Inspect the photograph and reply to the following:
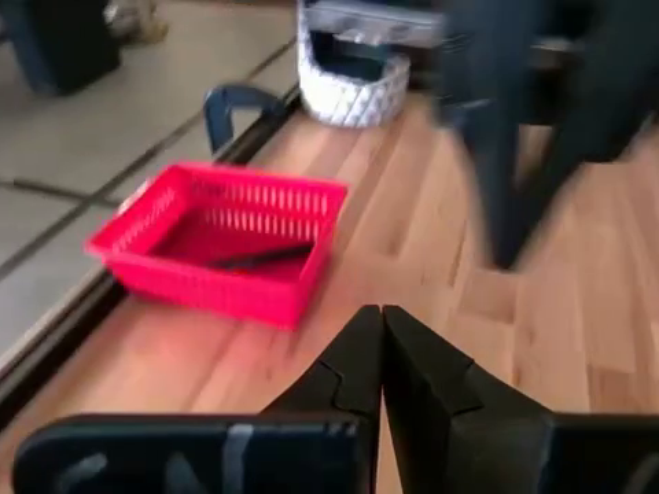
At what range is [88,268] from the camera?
1663 millimetres

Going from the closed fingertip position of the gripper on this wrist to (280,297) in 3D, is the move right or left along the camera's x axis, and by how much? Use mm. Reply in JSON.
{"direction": "left", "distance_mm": 45}

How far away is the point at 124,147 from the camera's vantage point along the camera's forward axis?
2.348 metres

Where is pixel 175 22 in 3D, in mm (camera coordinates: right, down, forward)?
(-1372, -1998, 4001)

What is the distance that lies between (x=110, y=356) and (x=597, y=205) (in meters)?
0.416

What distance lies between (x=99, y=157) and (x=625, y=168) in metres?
2.384

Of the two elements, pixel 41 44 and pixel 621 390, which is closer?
pixel 621 390

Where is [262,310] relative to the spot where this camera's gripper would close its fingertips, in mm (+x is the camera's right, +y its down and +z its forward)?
(-59, 23, 192)

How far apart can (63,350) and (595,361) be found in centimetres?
34.5

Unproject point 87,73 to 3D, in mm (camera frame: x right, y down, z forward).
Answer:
(-1568, -1125, 2927)

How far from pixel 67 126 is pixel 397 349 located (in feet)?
9.734

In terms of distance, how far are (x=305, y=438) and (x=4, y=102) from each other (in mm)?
3594

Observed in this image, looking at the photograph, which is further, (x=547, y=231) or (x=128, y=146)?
(x=128, y=146)

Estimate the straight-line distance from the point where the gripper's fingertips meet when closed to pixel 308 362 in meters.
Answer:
0.186

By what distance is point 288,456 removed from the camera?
0.112 feet

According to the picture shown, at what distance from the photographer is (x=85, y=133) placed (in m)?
2.486

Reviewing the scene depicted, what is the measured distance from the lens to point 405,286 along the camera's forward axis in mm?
332

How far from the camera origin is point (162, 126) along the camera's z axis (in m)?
2.508

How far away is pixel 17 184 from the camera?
6.984 ft

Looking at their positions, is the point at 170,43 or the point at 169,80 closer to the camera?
the point at 169,80

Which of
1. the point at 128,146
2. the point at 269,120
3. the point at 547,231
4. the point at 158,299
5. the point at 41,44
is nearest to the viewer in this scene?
the point at 158,299

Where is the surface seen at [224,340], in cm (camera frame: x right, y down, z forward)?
(-7.1, 6.3, 30.2)

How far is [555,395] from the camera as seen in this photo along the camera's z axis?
0.257 meters

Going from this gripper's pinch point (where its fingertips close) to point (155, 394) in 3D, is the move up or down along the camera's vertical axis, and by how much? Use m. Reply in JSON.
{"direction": "down", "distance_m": 0.070}

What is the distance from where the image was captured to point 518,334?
0.959ft

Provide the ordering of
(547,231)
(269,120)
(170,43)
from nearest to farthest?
1. (547,231)
2. (269,120)
3. (170,43)
